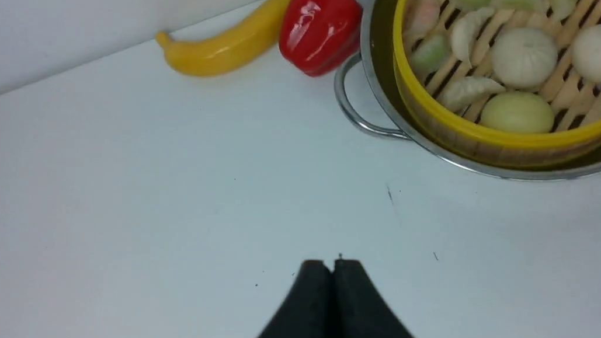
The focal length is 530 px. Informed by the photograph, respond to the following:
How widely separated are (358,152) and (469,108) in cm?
11.2

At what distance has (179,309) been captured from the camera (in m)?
0.475

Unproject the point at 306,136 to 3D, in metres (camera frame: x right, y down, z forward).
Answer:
(0.006, -0.032, 0.508)

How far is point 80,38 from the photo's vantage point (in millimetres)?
543

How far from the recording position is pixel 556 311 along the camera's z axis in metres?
0.413

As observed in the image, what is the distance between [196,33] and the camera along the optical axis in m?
0.568

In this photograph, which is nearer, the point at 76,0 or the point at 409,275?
the point at 409,275

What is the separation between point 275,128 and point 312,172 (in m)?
0.060

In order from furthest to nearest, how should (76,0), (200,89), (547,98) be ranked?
(200,89), (76,0), (547,98)

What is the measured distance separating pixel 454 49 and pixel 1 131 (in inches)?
18.76

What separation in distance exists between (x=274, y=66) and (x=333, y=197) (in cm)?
15.5

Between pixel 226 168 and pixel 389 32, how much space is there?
19.9cm

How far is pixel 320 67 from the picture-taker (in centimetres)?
50.2

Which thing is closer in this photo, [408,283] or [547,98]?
[547,98]

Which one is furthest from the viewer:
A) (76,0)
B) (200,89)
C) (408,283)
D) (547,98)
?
(200,89)

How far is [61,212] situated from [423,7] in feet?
1.301

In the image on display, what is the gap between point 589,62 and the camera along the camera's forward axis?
39.1cm

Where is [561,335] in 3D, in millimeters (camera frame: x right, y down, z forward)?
(204, 131, 406)

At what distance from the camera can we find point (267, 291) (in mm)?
464

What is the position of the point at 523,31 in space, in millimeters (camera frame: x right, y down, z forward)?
(172, -106, 401)

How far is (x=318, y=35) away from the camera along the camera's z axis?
0.481m

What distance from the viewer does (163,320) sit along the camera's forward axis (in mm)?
475

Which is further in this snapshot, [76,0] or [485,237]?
[76,0]
